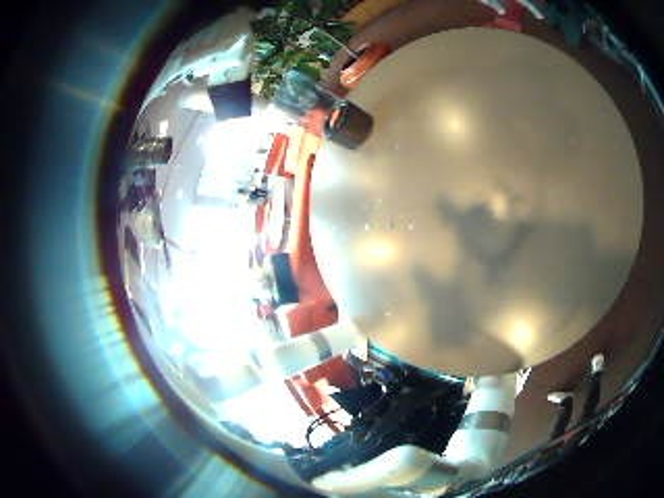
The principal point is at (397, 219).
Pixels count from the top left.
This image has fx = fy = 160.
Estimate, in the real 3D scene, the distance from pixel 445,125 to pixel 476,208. 6.5 inches
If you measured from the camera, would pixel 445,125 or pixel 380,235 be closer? pixel 445,125
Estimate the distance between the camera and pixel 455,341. 8.4 inches
